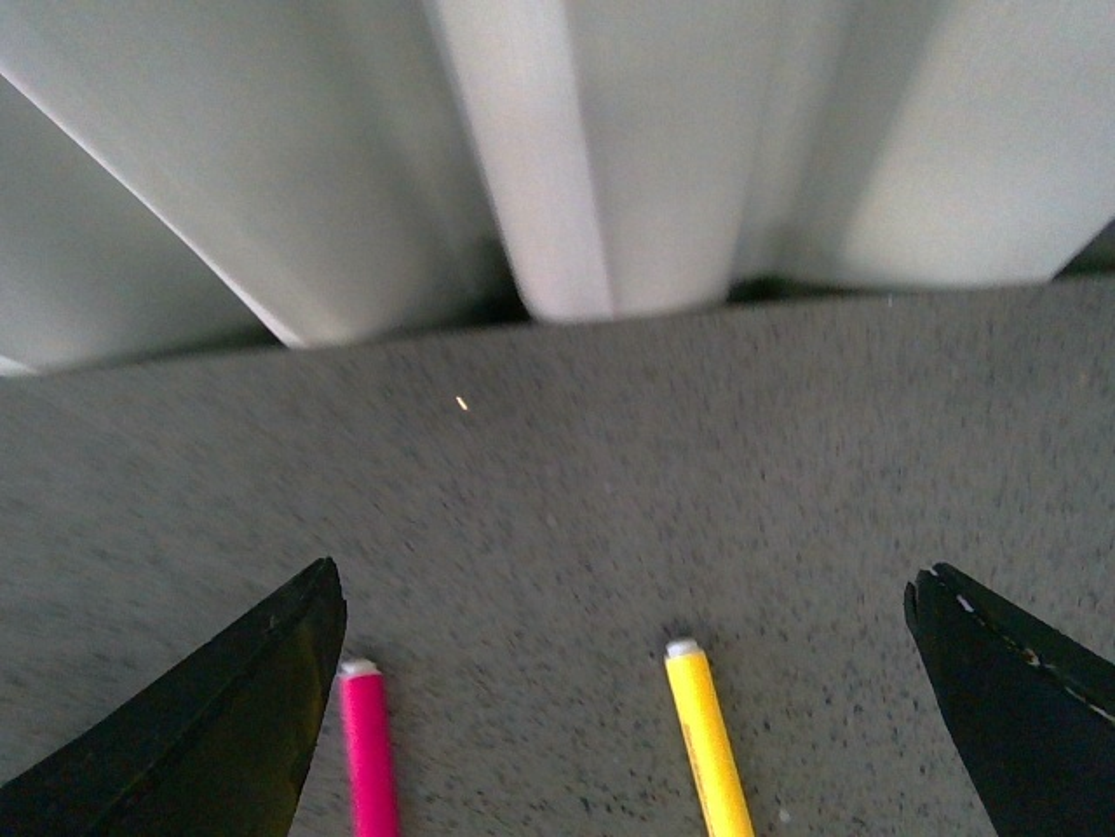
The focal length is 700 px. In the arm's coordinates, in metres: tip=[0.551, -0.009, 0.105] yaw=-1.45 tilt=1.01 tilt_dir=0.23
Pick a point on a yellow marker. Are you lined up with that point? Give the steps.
Yellow marker: at (704, 743)
Going straight down, the gripper lands at: (659, 710)
Offset right in the picture ≈ 0.017 m
Offset up in the picture ≈ -0.012 m
Picture right, in the arm's axes = (cos(yaw), sin(yaw)) = (cos(-1.45), sin(-1.45)) = (0.121, -0.993)
Picture up, in the arm's axes = (-sin(yaw), cos(yaw)) = (0.993, 0.121)
Move = offset right * picture right + offset up * picture up = 0.017 * (0.121, -0.993) + (-0.012) * (0.993, 0.121) = (-0.010, -0.018) m
Goal = tip + move = (0.551, -0.009) + (-0.010, -0.018) = (0.541, -0.027) m
Length of the move = sqrt((-0.010)^2 + (-0.018)^2) = 0.021 m
Lined up (within 0.02 m)? 0.021 >= 0.02, so no
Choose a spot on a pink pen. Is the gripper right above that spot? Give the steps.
Pink pen: at (370, 750)
Going straight down, the gripper lands at: (659, 710)
Offset right in the picture ≈ -0.111 m
Offset up in the picture ≈ -0.016 m
Picture right, in the arm's axes = (cos(yaw), sin(yaw)) = (cos(-1.45), sin(-1.45)) = (0.121, -0.993)
Picture up, in the arm's axes = (-sin(yaw), cos(yaw)) = (0.993, 0.121)
Move = offset right * picture right + offset up * picture up = -0.111 * (0.121, -0.993) + (-0.016) * (0.993, 0.121) = (-0.029, 0.108) m
Goal = tip + move = (0.551, -0.009) + (-0.029, 0.108) = (0.522, 0.099) m
Length of the move = sqrt((-0.029)^2 + 0.108^2) = 0.112 m
Lined up (within 0.02 m)? 0.112 >= 0.02, so no
